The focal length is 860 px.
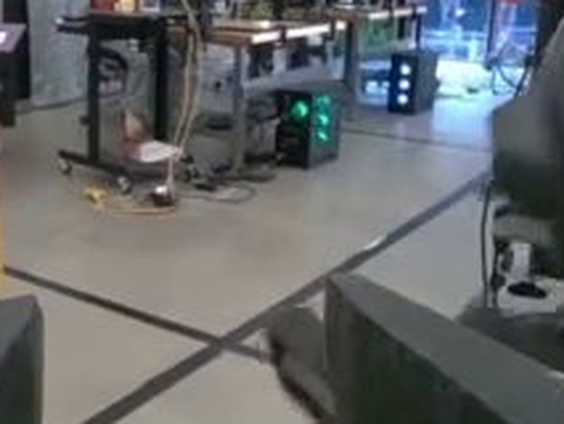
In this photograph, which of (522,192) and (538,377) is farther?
(522,192)

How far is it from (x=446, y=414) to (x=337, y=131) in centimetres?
534.7

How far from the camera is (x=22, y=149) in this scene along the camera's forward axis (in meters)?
5.142

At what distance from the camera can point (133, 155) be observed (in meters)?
4.672

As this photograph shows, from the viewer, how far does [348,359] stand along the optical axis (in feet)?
0.338

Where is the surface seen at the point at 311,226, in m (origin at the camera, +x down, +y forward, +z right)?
(0.064, 4.145, 0.117)

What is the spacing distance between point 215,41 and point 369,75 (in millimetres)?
1615

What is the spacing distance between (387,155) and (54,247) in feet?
8.168

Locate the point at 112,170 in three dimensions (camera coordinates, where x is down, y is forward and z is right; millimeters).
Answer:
(-225, 4663, -935)

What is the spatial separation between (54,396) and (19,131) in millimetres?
3319

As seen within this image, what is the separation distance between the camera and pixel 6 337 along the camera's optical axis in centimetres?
8.5

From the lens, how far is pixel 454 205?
462.1cm

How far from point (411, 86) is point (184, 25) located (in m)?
1.876

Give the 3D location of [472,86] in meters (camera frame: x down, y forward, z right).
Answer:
(-0.825, 5.894, 1.195)

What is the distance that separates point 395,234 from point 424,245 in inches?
5.81

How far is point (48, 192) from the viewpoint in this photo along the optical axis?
14.432 feet

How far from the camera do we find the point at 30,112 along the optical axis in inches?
224.38

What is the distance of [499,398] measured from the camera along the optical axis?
7.8 centimetres

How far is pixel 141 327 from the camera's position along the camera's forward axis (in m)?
3.006
